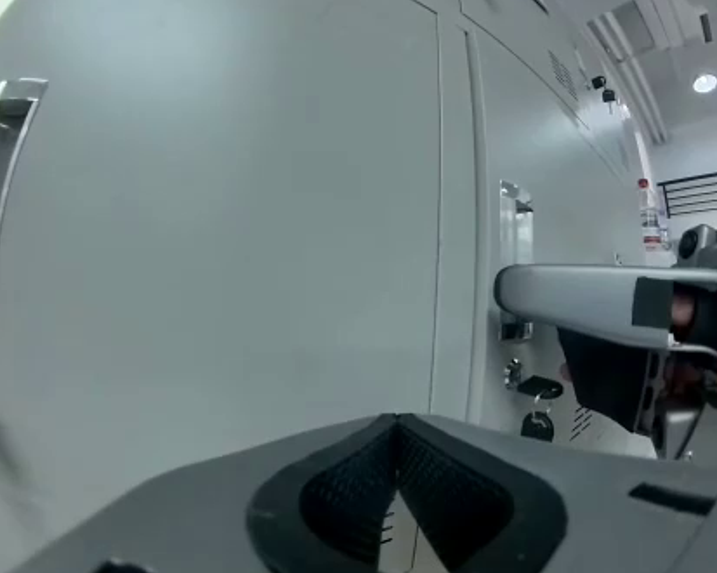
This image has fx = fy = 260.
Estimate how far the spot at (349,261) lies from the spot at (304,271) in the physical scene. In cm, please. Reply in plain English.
They're about 2.0 cm apart.

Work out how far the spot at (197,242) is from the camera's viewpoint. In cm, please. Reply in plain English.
It's 9.1 cm away.

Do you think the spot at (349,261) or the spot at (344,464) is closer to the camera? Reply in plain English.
Looks like the spot at (344,464).

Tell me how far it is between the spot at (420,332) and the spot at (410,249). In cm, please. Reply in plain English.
That's roughly 4.3 cm.

